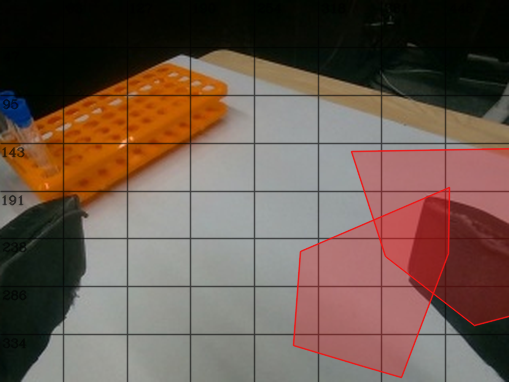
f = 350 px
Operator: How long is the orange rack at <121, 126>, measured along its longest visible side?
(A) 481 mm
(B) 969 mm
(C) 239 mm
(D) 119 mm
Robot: C
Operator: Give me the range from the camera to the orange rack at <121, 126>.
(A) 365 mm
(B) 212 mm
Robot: A
